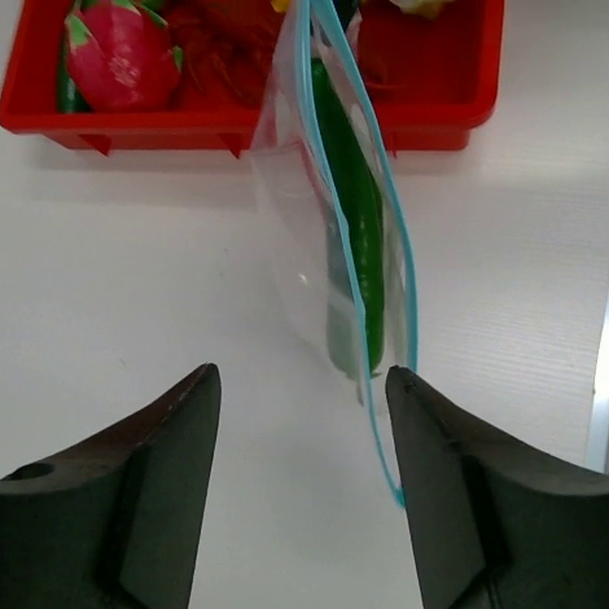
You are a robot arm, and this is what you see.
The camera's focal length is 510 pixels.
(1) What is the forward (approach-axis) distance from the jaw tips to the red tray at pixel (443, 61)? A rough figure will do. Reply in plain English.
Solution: Moving straight along its axis, the tool tip reaches the level of the red tray after 370 mm.
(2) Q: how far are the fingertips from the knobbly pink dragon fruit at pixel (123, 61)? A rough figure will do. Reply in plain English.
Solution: The gap from the gripper tips to the knobbly pink dragon fruit at pixel (123, 61) is around 394 mm.
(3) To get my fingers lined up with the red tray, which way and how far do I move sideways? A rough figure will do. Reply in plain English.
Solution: Lining my fingers up with the red tray takes a sideways move of 112 mm right.
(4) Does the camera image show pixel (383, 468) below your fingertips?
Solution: Yes.
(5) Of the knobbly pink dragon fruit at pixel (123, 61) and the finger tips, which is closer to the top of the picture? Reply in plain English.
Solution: The knobbly pink dragon fruit at pixel (123, 61) is nearer the top of the picture than the finger tips.
